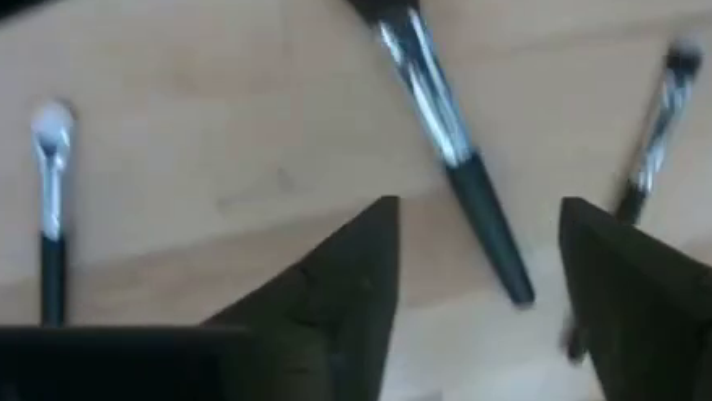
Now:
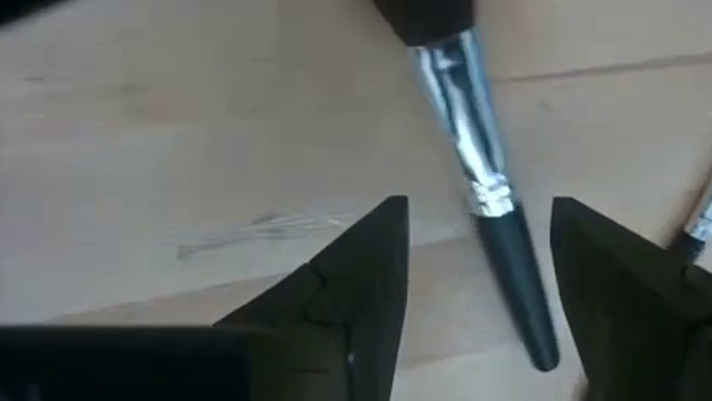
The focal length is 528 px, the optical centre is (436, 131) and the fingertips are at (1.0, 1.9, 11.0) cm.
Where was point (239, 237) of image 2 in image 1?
[261, 189]
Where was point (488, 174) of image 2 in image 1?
[447, 131]
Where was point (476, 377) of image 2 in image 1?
[463, 319]
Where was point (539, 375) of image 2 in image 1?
[520, 316]
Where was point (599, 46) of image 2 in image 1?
[528, 25]
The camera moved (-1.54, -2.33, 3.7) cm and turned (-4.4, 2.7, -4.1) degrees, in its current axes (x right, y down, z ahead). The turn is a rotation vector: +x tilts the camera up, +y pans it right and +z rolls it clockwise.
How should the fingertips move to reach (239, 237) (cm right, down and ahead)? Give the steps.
Match in image 1: (261, 189)
Lens distortion: small
With the camera's turn undone = (261, 189) rotated by (4.4, -2.7, 4.1) degrees = (231, 135)
Disparity in y = 135 - 237 = -102 px
Pixels from centre = 135 - 131 = 4 px
Depth = (focal length · move down - pixels from centre · move ahead) / disparity = (528 · (-2.33) - 4 · 3.7) / (-102) = (-1230.24 - 14.8) / (-102) = -1245.04 / (-102) = 12.2 cm
Right of the camera = (x - centre x) · depth / focal length = (239 - 436) · 12.2 / 528 = -4.6 cm
Down from the camera = (y - centre y) · depth / focal length = (237 - 131) · 12.2 / 528 = 2.4 cm
Offset = (right, down, depth) - fingertips = (-4.6, 2.4, 12.2) - (1.0, 1.9, 11.0) = (-5.6, 0.5, 1.2) cm
Would closing now pinch that exact spot? no
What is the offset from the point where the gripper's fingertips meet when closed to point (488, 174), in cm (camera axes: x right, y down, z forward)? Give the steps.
Match in image 1: (447, 131)
Lens distortion: small
With the camera's turn undone = (447, 131) rotated by (4.4, -2.7, 4.1) degrees = (424, 90)
Disparity in y = 90 - 174 = -84 px
Pixels from centre = 90 - 131 = -41 px
Depth = (focal length · move down - pixels from centre · move ahead) / disparity = (528 · (-2.33) - (-41) · 3.7) / (-84) = (-1230.24 - (-151.7)) / (-84) = -1078.54 / (-84) = 12.8 cm
Right of the camera = (x - centre x) · depth / focal length = (488 - 436) · 12.8 / 528 = 1.3 cm
Down from the camera = (y - centre y) · depth / focal length = (174 - 131) · 12.8 / 528 = 1.0 cm
Offset = (right, down, depth) - fingertips = (1.3, 1.0, 12.8) - (1.0, 1.9, 11.0) = (0.3, -0.9, 1.8) cm
Would closing now pinch that exact spot? no
